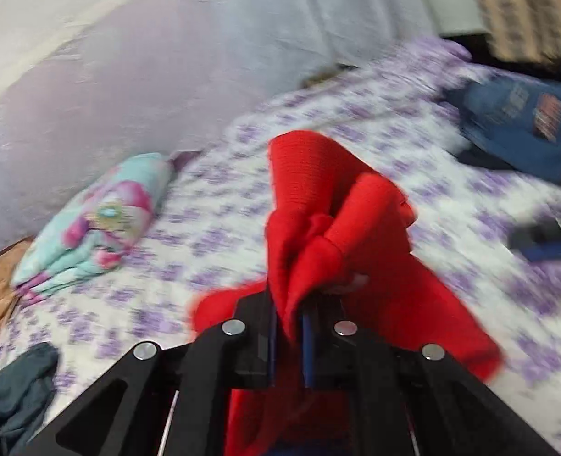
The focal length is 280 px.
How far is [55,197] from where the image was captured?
756mm

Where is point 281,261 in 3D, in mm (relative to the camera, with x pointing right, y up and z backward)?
(0, -11, -95)

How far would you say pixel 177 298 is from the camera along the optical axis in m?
0.343

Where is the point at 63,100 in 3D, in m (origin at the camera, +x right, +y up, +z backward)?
(-0.696, 0.382, -0.623)

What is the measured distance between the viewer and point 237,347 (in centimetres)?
7.4

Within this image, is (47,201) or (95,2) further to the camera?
(47,201)

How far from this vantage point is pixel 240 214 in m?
0.487

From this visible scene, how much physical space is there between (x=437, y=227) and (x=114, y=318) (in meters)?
0.421

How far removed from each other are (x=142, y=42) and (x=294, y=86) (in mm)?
488

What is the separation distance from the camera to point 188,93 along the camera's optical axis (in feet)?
2.388

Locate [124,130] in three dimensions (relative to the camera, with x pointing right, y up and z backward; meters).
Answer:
(-0.486, 0.292, -0.735)

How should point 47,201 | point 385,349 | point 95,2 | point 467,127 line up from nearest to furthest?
point 385,349
point 467,127
point 95,2
point 47,201

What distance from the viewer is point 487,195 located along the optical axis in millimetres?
268

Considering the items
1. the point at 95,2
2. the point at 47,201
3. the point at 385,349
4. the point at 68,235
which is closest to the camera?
the point at 385,349

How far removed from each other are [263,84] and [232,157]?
0.773ft

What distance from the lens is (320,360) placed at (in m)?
0.071

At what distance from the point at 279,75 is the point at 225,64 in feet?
0.530

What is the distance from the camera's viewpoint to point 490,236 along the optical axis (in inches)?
8.83

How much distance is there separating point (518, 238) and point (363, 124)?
1.817ft

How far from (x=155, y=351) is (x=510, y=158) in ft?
1.323

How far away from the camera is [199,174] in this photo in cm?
73.7

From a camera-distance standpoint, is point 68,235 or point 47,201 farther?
point 47,201

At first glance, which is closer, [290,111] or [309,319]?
[309,319]
